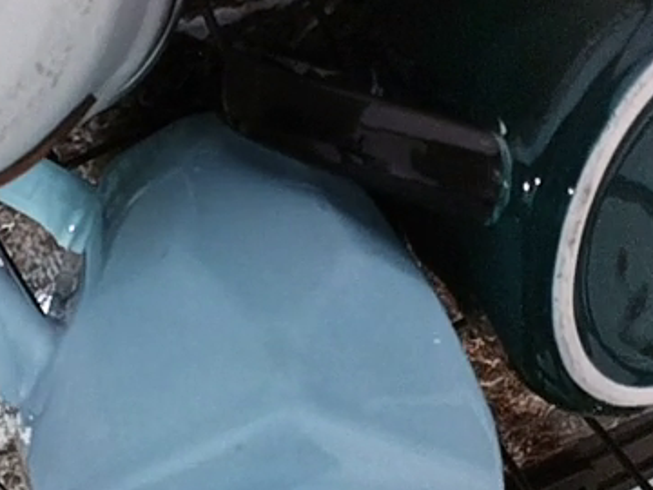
Question: Tell me the distance from the viewpoint to the spot at (x=615, y=182).
Answer: 8.4 cm

Question: Tell me the distance from the viewpoint to the green mug at (x=630, y=182).
Answer: 8.5 cm

Question: Tell me the distance from the viewpoint to the spot at (x=93, y=343).
Answer: 7.5 cm

Question: Tell me the distance from the viewpoint to the spot at (x=91, y=434).
Answer: 6.6 cm

